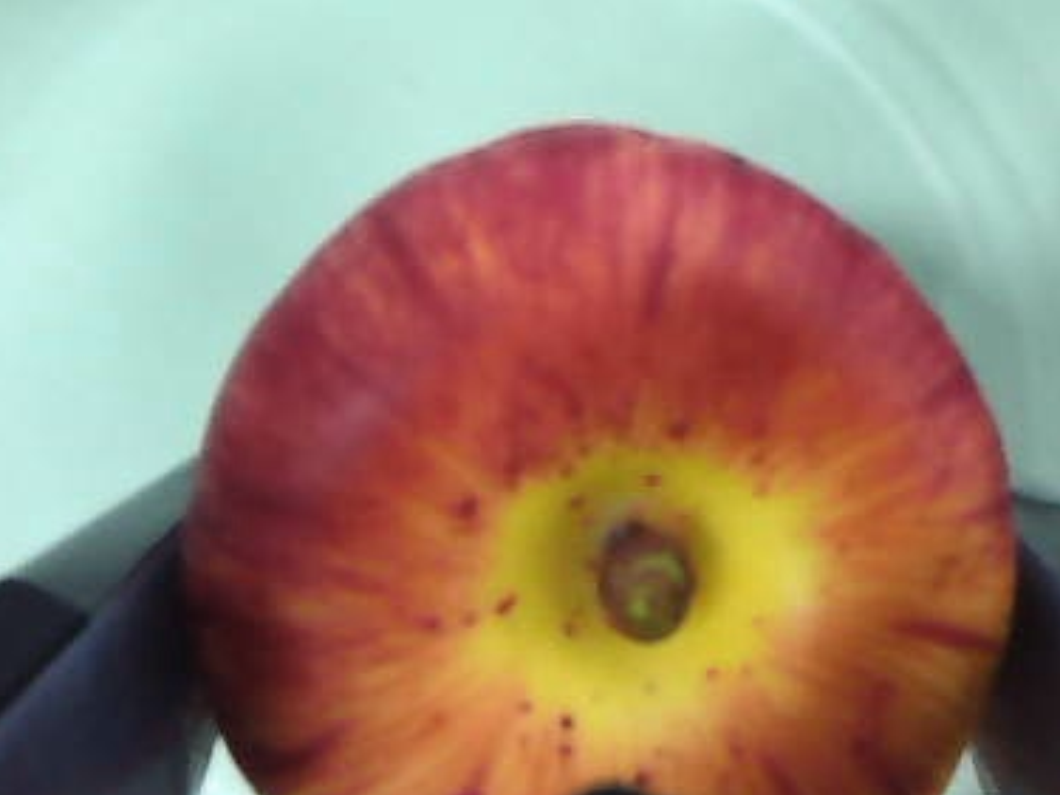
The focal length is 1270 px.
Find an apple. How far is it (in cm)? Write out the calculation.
Location: (600, 482)
Endpoints: (190, 512), (1007, 512)
Size in the image = 1007 − 190 = 817 px
Real size ≈ 6.1 cm
Depth = focal length × real size ÷ size in the image = 1270 × 6.1 ÷ 817 = 9.5 cm
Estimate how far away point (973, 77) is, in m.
0.169
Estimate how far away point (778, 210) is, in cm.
9.3
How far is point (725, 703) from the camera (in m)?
0.089
